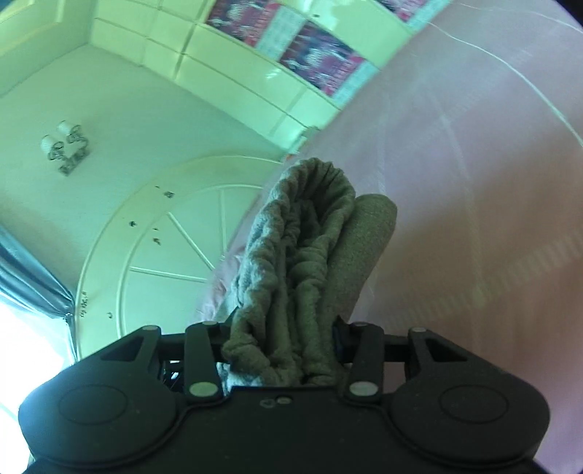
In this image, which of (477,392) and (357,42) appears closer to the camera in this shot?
(477,392)

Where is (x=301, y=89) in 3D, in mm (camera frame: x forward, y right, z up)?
(1571, 97, 1047)

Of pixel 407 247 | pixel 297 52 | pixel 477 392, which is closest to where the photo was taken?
pixel 477 392

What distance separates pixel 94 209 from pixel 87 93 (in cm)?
98.0

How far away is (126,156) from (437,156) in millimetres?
1548

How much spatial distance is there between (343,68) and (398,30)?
0.435 meters

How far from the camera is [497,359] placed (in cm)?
12.3

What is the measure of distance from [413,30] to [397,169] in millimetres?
1391

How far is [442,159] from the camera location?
0.955 ft

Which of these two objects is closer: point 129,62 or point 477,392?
point 477,392

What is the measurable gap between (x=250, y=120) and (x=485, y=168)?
6.299 ft

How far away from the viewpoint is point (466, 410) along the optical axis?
0.142 ft

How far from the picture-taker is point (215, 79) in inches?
64.09

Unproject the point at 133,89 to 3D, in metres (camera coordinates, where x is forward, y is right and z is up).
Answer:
(1.471, -1.083, 1.129)

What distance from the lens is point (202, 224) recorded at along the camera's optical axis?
1.387 m

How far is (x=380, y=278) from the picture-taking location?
29.1 cm

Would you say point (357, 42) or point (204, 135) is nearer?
point (357, 42)

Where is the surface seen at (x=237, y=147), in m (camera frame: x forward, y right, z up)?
(1.753, -0.332, 0.696)

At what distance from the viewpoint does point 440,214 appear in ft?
0.830

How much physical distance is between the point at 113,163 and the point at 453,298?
1.610 m

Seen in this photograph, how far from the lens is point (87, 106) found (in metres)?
1.249

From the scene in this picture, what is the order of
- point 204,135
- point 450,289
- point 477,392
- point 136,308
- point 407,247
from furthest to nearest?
1. point 204,135
2. point 136,308
3. point 407,247
4. point 450,289
5. point 477,392

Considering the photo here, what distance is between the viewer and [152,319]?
1086 mm
